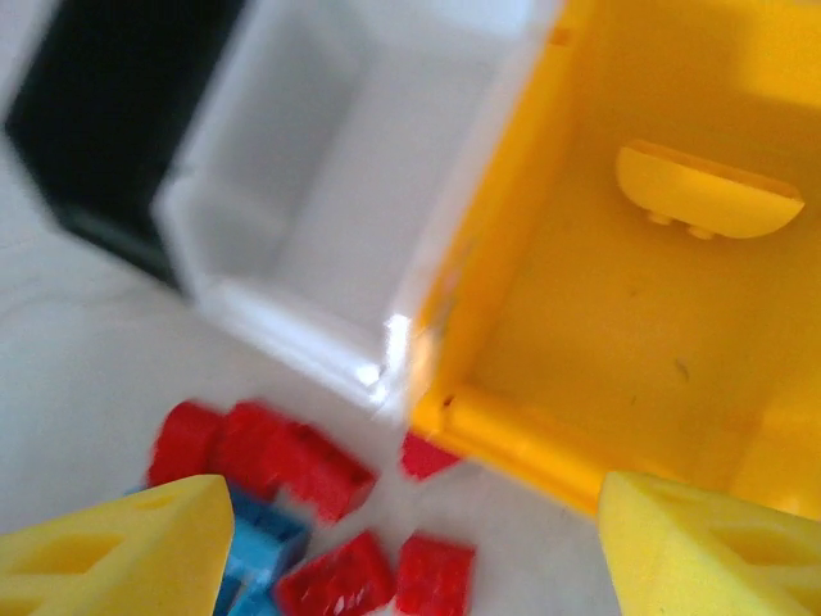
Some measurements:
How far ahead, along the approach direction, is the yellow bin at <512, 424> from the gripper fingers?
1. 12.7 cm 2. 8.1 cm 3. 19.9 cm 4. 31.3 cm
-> 2
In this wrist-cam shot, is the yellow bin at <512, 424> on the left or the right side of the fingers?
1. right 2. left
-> 1
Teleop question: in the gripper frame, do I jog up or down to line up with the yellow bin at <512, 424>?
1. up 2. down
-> 2
